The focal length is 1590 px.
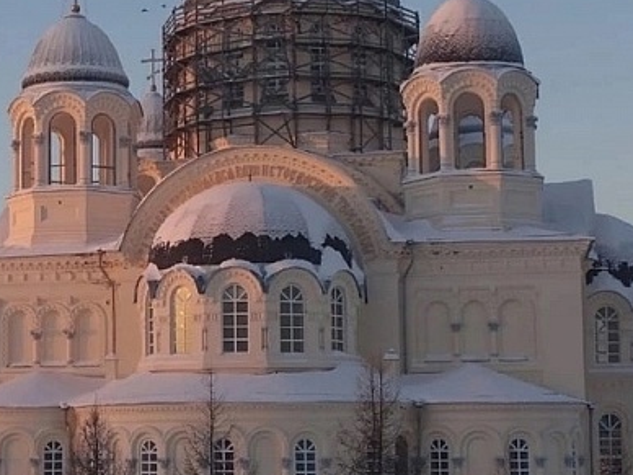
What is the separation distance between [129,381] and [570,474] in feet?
34.0

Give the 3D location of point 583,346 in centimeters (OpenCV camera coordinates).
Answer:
(662, 273, 4083)

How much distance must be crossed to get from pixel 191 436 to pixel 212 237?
5.52 metres

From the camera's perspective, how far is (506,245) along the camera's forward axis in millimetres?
40498

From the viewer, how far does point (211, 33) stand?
47.6 meters

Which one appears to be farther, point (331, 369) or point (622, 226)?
point (622, 226)

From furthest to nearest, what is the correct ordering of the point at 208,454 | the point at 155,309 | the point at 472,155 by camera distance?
the point at 472,155, the point at 155,309, the point at 208,454

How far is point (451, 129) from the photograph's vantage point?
4213 cm

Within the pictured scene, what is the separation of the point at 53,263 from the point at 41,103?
185 inches

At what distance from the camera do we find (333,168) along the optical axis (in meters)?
41.4

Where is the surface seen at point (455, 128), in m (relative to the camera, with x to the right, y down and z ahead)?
(3.63, -2.87, 42.56)

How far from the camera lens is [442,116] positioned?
138ft

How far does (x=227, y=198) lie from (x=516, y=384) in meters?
8.16

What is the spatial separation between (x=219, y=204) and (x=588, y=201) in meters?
12.3

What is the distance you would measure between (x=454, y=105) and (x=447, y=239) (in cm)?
395

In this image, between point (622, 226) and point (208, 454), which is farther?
point (622, 226)

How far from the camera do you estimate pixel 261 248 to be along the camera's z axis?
3726 centimetres

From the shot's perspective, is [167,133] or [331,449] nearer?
[331,449]

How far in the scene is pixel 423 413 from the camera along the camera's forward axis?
37.6m

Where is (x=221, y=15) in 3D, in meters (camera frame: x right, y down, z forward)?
(-2.82, -6.56, 47.09)

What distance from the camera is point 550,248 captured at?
4050cm

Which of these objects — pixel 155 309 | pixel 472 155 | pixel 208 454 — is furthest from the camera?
pixel 472 155

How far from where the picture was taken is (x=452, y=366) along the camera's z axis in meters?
40.4
